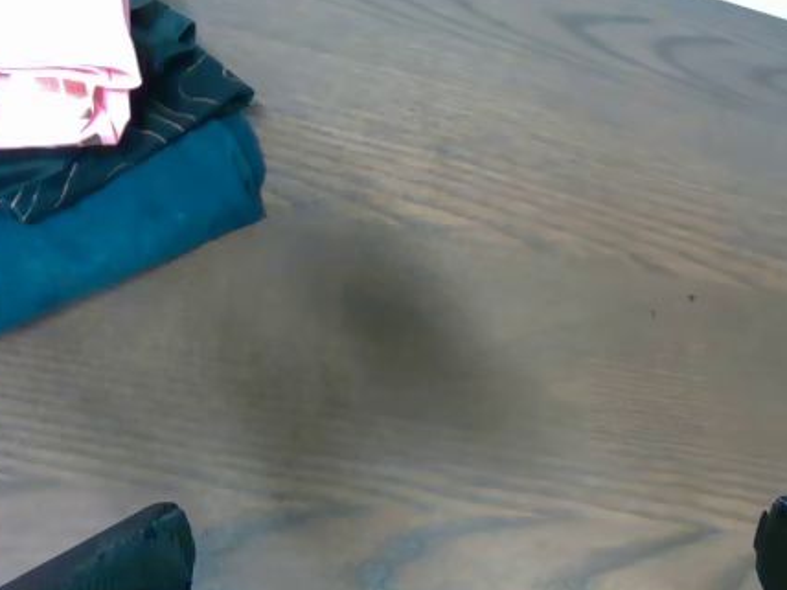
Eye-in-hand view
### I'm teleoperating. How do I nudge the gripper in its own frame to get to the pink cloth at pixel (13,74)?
Left 0.193 m / up 0.056 m / forward 0.195 m.

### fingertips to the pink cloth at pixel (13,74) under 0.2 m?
No.

